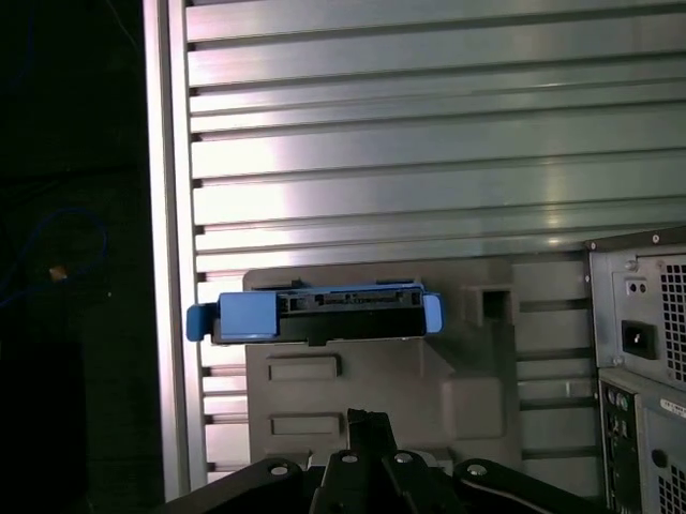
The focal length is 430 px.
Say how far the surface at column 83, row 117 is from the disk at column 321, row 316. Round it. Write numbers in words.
one hundred thirty-three centimetres
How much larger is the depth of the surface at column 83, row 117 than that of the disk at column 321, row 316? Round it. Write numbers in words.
one hundred two centimetres
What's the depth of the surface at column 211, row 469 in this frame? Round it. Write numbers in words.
thirty-five centimetres
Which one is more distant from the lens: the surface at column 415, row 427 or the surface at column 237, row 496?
the surface at column 415, row 427
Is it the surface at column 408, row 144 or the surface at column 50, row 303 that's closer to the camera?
the surface at column 408, row 144
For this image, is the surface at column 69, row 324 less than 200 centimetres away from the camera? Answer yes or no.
yes
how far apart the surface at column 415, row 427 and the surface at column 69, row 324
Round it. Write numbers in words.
one hundred nineteen centimetres
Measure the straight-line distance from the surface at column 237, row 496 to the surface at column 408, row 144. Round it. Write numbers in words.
thirty-one centimetres
